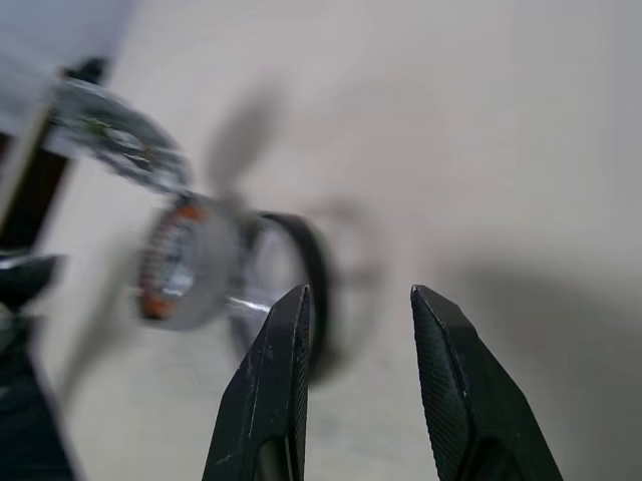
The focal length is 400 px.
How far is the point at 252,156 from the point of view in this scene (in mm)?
236

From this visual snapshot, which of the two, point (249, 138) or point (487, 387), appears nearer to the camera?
point (487, 387)

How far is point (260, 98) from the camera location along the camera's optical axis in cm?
25.1

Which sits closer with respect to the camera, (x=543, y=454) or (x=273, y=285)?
(x=543, y=454)

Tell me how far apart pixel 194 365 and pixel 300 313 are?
0.15m

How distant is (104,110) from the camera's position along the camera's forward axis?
0.21 meters

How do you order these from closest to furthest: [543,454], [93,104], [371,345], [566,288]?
[543,454] < [566,288] < [371,345] < [93,104]

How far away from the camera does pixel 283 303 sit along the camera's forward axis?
0.304 feet

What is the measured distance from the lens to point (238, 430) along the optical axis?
0.06 metres

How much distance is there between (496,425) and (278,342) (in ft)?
0.13

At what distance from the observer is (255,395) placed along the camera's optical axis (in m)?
0.07

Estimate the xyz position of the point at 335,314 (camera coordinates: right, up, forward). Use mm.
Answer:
(8, -30, 159)

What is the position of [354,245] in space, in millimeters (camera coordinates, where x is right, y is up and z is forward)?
(16, -3, 162)

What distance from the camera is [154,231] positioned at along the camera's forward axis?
0.822 ft

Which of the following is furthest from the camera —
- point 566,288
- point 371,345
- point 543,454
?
point 371,345

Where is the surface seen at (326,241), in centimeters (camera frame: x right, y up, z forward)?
(0.5, -0.1, 17.4)

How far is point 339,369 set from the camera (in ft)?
0.49

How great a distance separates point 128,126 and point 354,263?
0.490ft

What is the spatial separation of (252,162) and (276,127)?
0.081 feet

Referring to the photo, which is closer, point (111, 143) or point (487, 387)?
point (487, 387)

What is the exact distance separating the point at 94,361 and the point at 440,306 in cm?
33.0

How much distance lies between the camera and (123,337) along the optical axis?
300 millimetres

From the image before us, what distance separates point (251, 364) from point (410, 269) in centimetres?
8.1
